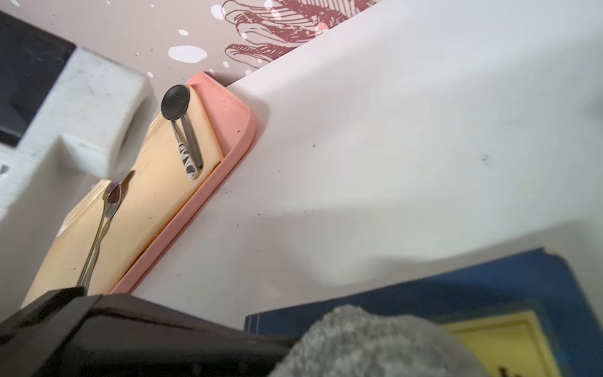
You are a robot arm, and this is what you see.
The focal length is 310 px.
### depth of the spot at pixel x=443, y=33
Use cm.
17.9 cm

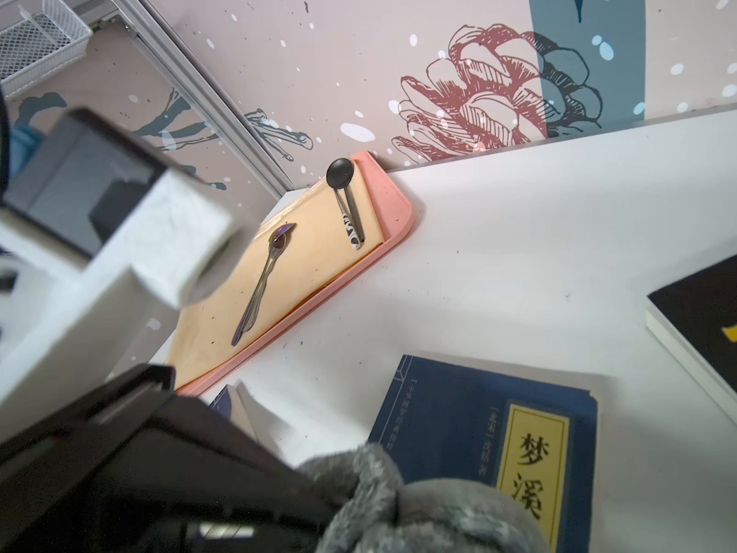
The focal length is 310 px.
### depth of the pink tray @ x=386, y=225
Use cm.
36.5 cm

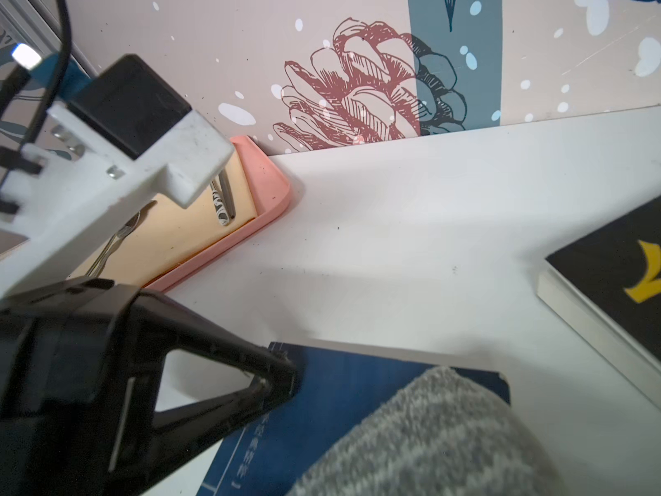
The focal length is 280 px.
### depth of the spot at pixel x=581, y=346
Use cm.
10.7 cm

